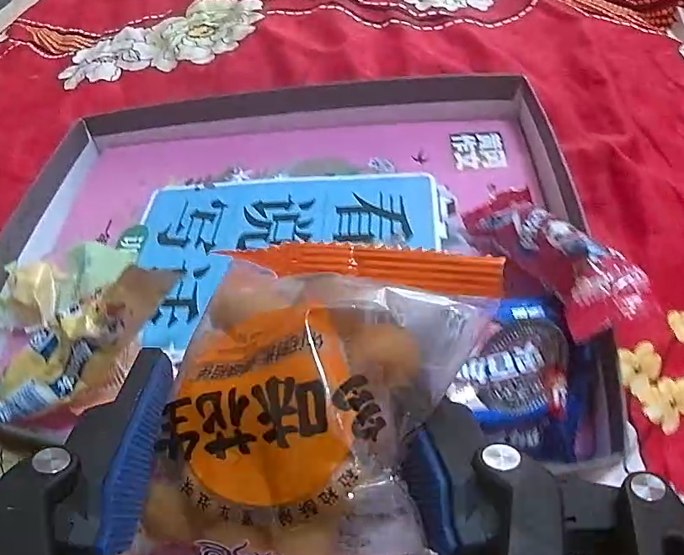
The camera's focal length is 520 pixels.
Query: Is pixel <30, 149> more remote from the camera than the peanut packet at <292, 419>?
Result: yes
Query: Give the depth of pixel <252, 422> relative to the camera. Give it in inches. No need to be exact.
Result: 3 in
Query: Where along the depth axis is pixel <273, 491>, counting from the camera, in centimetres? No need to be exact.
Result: 8 cm
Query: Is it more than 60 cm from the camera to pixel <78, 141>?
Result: no
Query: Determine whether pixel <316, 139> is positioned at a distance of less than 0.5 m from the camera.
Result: yes
